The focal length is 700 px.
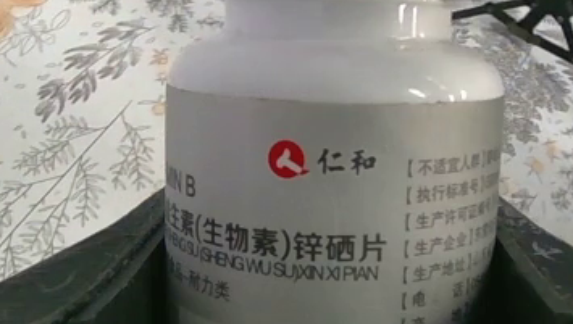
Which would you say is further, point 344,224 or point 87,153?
point 87,153

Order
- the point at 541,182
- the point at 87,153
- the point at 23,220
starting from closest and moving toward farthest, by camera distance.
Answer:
the point at 23,220
the point at 87,153
the point at 541,182

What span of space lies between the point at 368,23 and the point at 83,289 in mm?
48

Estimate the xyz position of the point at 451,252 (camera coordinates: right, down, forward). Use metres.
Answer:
(0.022, 0.012, 0.090)

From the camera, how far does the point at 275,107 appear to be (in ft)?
0.274

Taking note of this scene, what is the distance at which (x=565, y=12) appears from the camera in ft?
1.902

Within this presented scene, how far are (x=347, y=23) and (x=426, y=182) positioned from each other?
0.022 m

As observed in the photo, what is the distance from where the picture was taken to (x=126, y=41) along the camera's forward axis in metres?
0.484

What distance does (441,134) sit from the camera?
0.086 m

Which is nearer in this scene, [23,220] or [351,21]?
[351,21]

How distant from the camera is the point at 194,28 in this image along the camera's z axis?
1.670 ft

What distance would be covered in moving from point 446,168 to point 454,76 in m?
0.012

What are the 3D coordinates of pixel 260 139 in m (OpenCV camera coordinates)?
(-0.003, -0.003, 0.085)

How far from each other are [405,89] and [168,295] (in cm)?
4.6

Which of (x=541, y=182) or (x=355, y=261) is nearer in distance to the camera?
(x=355, y=261)

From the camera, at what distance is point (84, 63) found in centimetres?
46.4

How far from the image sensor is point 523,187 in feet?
1.776

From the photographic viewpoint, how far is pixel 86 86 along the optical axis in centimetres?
45.5

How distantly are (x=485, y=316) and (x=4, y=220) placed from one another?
348 millimetres

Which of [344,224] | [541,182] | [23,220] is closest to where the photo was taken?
[344,224]

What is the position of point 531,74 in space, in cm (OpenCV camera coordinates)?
(22.4, -7.9, 61.4)

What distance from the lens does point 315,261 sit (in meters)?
0.086
